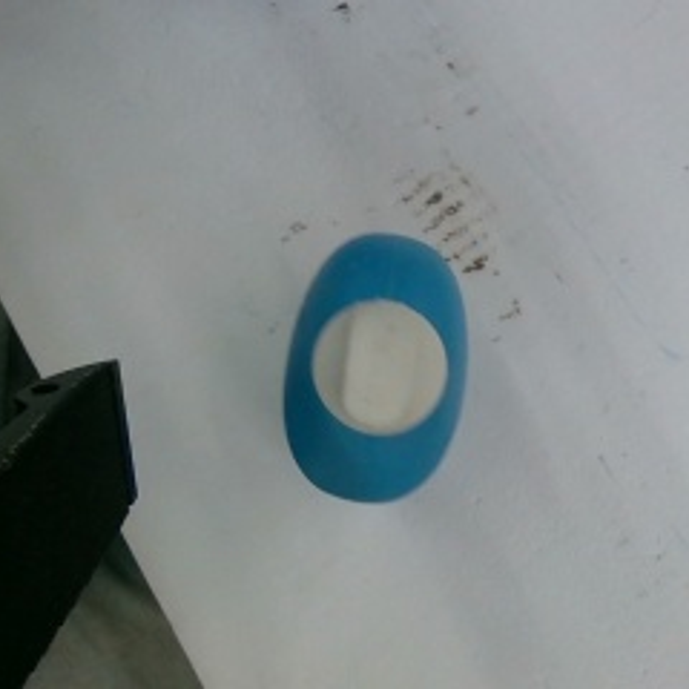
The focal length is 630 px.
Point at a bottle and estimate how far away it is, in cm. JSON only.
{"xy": [377, 368], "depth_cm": 15.5}
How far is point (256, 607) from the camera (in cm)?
31.9
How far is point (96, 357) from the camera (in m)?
0.341
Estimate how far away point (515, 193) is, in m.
0.361
